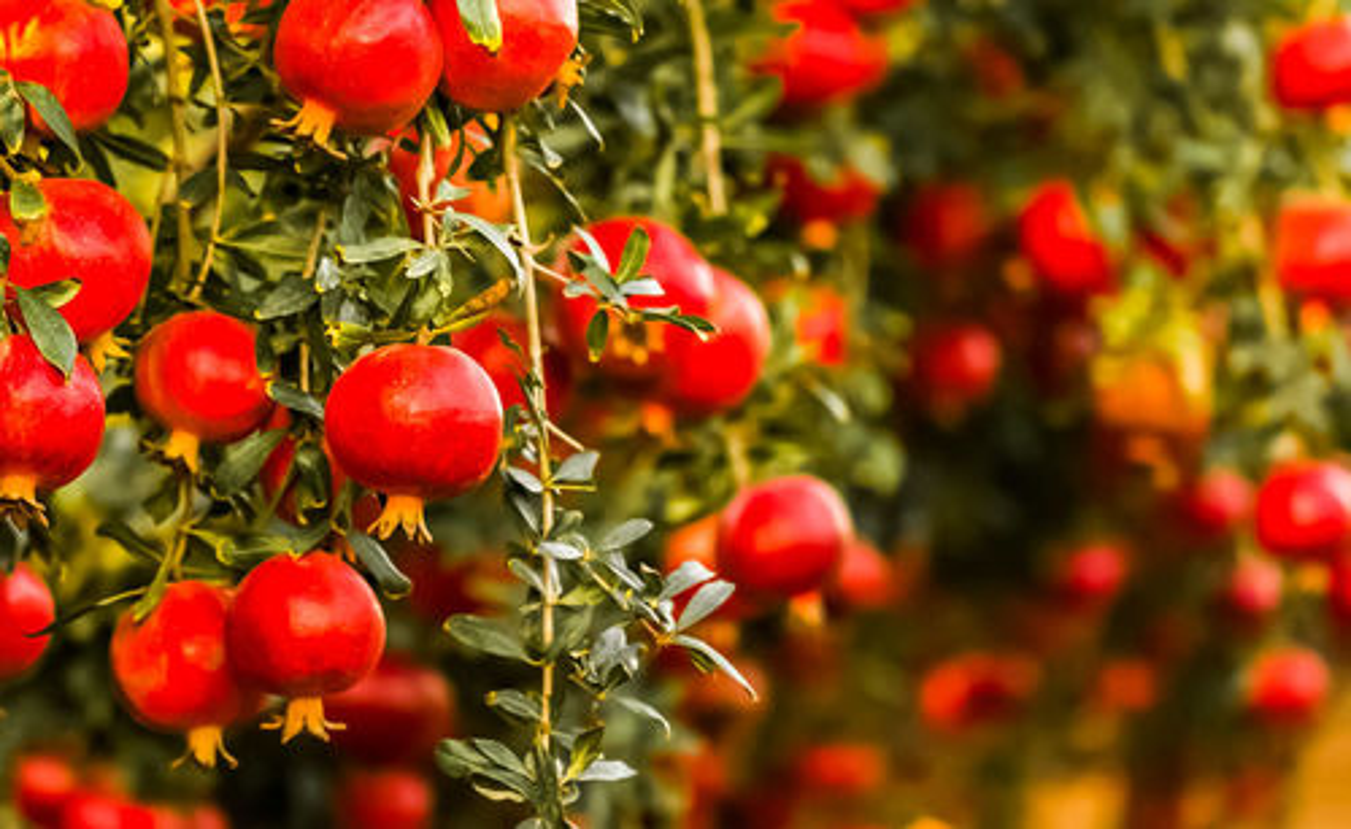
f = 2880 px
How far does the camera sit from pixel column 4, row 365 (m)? about 1.42 metres
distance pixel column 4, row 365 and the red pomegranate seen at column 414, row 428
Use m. about 0.20 metres
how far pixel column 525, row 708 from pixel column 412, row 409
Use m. about 0.20 metres
